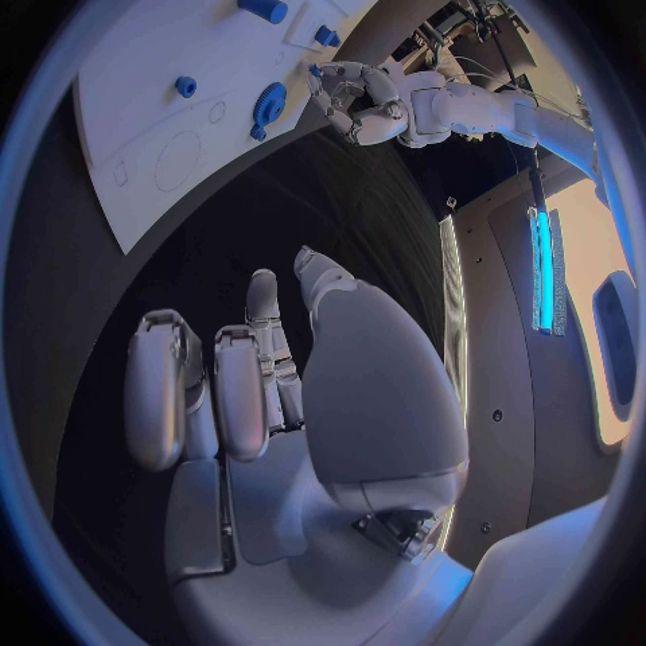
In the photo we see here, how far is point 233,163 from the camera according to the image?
0.262 metres

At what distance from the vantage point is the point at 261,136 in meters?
0.251

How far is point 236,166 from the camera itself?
0.266m

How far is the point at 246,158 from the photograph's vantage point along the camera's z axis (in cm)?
28.1
